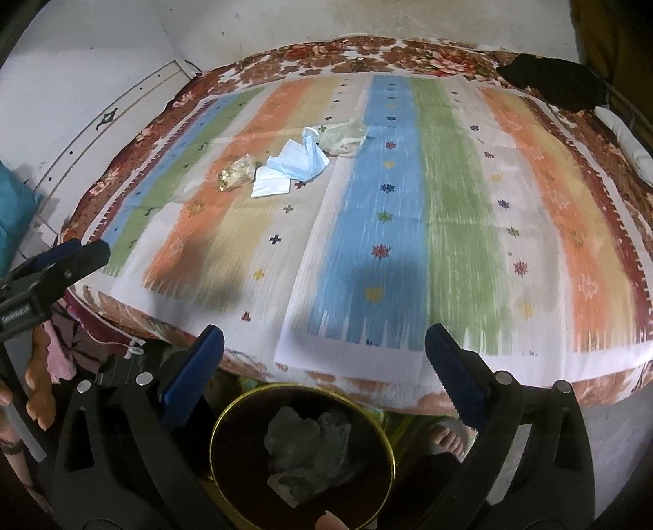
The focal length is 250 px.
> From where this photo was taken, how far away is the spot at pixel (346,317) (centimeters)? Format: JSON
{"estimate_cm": 25.7}
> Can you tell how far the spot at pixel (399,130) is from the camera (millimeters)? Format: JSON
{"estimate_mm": 437}
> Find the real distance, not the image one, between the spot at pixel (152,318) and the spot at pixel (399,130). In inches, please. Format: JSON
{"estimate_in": 21.9}
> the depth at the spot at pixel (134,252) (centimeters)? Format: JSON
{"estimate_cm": 38.6}
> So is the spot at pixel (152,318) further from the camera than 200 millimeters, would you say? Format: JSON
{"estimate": true}
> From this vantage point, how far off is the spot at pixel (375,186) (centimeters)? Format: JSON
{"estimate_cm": 36.2}
